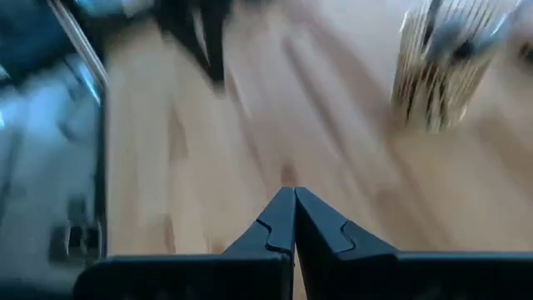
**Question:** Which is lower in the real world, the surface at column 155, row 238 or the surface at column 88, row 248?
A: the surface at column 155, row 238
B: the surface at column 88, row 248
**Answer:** A

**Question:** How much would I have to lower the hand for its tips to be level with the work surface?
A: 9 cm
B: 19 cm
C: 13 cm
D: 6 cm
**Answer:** B

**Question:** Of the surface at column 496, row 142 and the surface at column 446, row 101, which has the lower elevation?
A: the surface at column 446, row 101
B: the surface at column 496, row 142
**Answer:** B

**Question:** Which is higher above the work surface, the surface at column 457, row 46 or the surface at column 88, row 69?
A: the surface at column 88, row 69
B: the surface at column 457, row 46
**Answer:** B

